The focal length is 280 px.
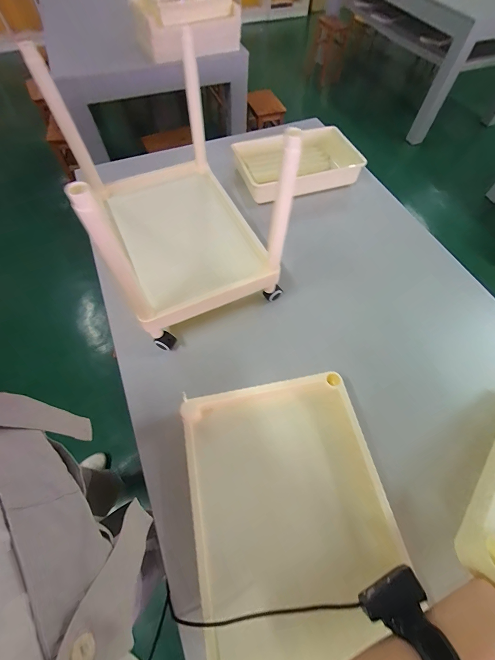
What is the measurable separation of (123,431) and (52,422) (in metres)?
1.020

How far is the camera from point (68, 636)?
182 mm

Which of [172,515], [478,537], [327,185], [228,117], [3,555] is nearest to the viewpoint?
[3,555]

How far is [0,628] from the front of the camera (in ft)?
0.540

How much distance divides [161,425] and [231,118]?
1.889 meters

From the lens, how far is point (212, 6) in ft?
4.414

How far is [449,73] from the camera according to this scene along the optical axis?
191.8 centimetres

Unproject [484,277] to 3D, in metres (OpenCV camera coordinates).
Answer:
(1.577, -0.349, 1.868)

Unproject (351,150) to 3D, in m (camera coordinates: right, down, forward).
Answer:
(0.373, -0.645, 1.010)

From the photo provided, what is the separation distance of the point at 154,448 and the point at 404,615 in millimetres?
488

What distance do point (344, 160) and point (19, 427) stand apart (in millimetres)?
1179

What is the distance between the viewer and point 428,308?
34.24 inches

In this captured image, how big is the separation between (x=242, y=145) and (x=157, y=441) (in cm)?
94.7

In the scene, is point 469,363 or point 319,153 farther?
point 319,153

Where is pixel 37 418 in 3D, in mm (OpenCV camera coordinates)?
(-234, 98, 313)

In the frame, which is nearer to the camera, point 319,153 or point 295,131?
point 295,131

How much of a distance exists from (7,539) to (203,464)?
1.177 ft

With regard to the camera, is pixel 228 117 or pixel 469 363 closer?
pixel 469 363

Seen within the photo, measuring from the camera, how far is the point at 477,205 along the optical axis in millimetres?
2187

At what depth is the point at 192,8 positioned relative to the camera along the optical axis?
1330 mm

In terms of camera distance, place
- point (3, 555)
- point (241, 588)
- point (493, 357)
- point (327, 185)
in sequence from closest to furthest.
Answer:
point (3, 555)
point (241, 588)
point (493, 357)
point (327, 185)

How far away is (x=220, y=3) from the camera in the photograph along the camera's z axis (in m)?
1.365

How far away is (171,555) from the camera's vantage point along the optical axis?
1.772 feet
